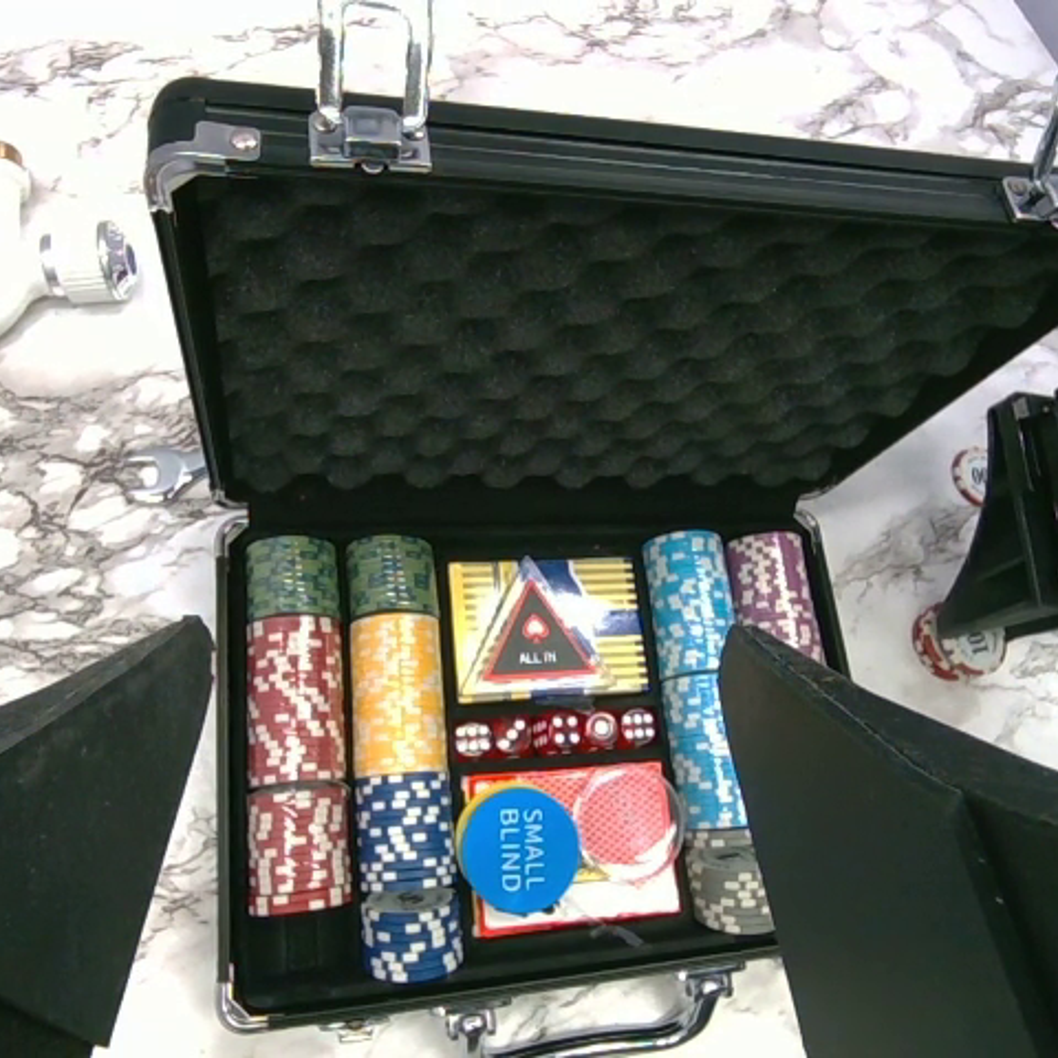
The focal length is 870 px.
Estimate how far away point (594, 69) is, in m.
0.56
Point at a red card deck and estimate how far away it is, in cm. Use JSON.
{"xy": [616, 805], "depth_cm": 38.1}
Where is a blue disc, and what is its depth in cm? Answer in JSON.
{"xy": [532, 845], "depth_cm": 35.8}
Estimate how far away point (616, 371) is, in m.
0.32
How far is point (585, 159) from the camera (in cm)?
21.9
